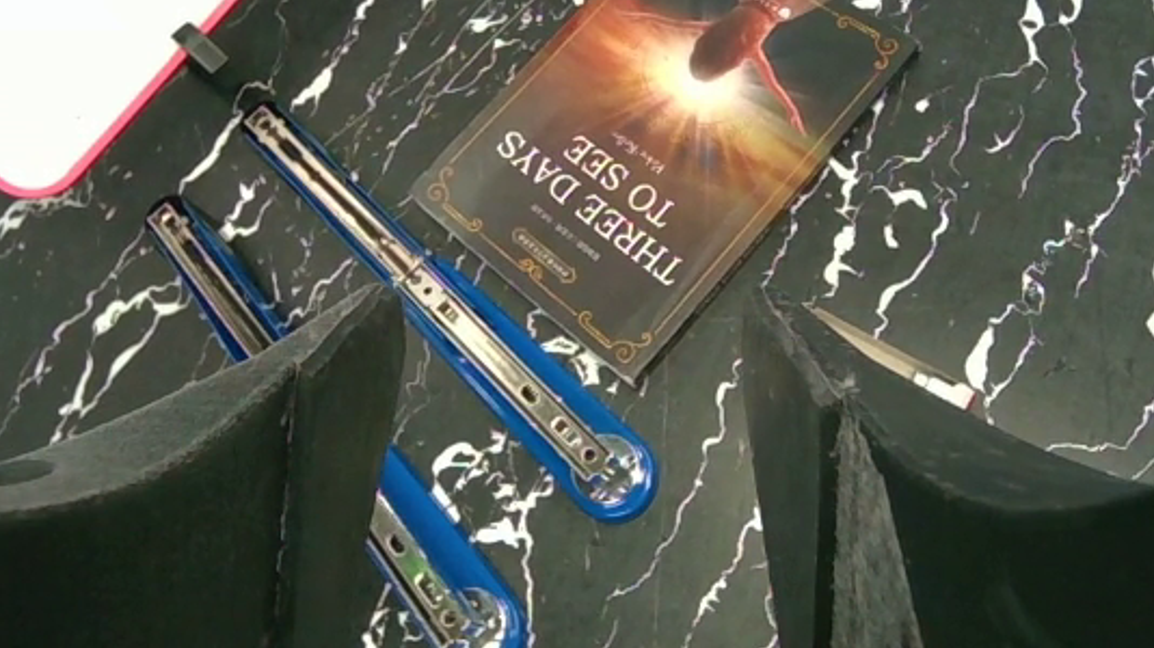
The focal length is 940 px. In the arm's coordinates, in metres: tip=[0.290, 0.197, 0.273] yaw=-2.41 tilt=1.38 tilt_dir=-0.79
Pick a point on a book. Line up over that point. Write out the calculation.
Book: at (616, 180)
Where the gripper would land: (754, 540)
Gap right in the image: about -0.049 m
Gap up in the image: about 0.161 m
Image right, in the arm's axes = (cos(yaw), sin(yaw)) = (cos(-2.41), sin(-2.41)) = (-0.744, -0.668)
Image up, in the arm's axes = (-sin(yaw), cos(yaw)) = (0.668, -0.744)
Move = gap right * image right + gap up * image up = -0.049 * (-0.744, -0.668) + 0.161 * (0.668, -0.744) = (0.144, -0.087) m
New position = tip + move = (0.290, 0.197) + (0.144, -0.087) = (0.434, 0.110) m
Length of the move = sqrt(0.144^2 + (-0.087)^2) = 0.168 m
Lined up to begin with (within 0.02 m)? 0.168 >= 0.02, so no
